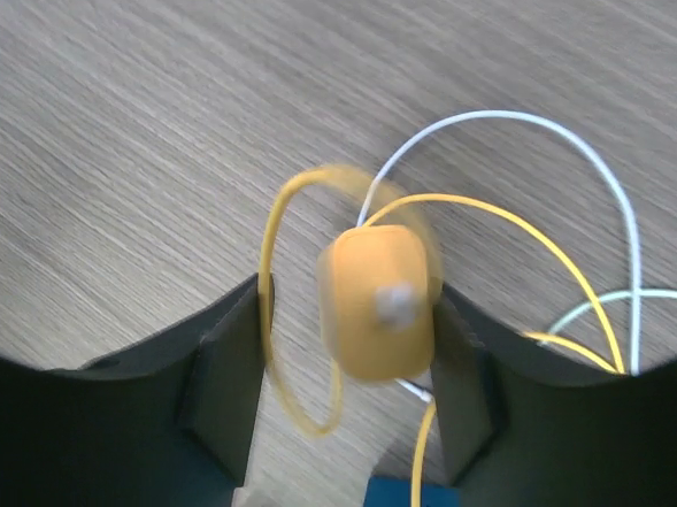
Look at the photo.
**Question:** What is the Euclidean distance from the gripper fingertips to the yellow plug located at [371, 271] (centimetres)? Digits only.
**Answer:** 1.9

